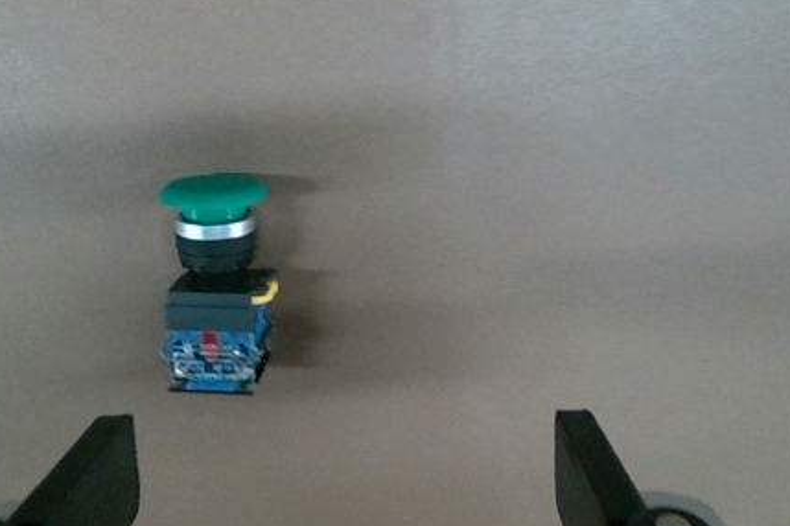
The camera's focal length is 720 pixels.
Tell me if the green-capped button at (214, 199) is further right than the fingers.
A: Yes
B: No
B: No
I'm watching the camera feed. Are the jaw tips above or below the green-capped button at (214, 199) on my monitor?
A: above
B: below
B: below
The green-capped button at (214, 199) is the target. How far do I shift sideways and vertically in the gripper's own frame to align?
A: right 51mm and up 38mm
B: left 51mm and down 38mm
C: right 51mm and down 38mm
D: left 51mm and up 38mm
D: left 51mm and up 38mm
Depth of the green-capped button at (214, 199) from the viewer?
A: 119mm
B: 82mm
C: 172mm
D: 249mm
D: 249mm
